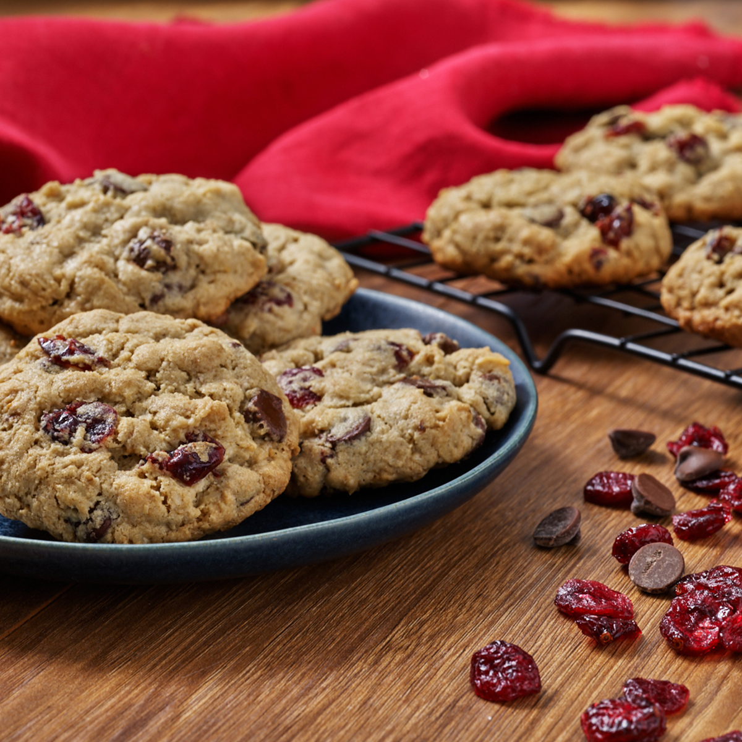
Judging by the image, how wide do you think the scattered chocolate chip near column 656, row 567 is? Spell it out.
One centimetre

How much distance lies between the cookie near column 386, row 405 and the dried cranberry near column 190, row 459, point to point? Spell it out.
Five centimetres

